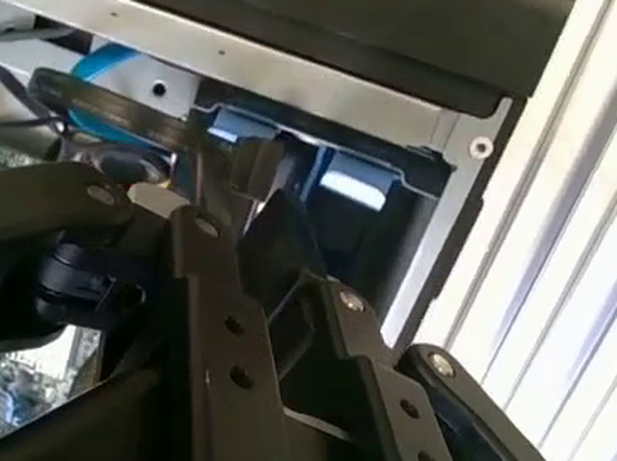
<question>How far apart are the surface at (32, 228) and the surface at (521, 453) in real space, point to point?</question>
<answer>About 79 mm.</answer>
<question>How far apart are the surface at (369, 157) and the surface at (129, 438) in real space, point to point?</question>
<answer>About 112 mm.</answer>
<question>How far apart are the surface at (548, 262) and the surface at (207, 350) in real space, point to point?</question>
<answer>About 287 mm.</answer>
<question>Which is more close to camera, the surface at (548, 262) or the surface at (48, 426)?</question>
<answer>The surface at (48, 426), it seems.</answer>
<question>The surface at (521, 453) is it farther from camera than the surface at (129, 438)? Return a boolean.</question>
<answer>true</answer>
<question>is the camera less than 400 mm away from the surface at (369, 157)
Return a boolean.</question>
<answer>true</answer>
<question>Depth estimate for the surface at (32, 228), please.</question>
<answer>Roughly 96 mm.</answer>
